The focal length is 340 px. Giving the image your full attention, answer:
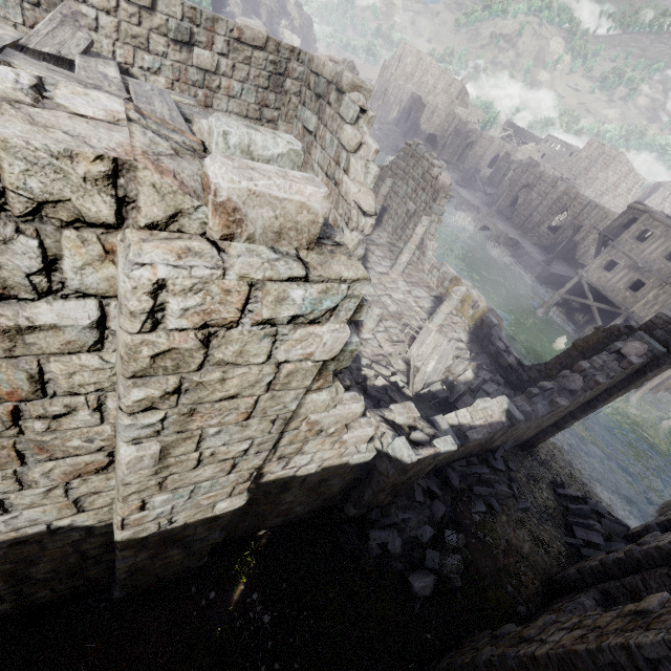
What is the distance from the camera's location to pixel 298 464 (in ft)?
16.3

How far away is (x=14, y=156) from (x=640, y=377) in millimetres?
14739

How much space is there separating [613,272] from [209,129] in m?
33.1

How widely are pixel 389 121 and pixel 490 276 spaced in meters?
52.3

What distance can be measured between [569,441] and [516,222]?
1407 inches

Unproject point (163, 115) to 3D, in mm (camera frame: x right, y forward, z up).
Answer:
(-2556, 4973, 3256)

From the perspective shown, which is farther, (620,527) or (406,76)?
(406,76)

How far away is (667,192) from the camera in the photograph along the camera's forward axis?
53406 mm

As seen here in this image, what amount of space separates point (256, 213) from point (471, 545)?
34.7 ft

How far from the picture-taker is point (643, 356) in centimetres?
1002

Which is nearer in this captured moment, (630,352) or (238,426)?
(238,426)

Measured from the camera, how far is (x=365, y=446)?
218 inches

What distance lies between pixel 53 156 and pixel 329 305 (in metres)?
1.36

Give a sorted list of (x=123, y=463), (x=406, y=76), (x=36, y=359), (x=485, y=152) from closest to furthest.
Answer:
(x=36, y=359) < (x=123, y=463) < (x=485, y=152) < (x=406, y=76)

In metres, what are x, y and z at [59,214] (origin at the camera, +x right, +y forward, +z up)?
(-1.13, 1.37, 0.50)

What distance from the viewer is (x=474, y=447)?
9680 mm

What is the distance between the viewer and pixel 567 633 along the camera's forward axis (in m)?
4.97

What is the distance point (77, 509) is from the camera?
3.30 metres

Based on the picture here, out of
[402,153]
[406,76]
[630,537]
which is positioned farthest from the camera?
[406,76]

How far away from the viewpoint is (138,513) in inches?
126

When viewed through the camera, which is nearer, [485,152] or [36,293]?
[36,293]

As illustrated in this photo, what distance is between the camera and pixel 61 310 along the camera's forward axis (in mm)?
1688

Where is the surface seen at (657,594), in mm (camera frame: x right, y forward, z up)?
(4482, 4664, -3607)
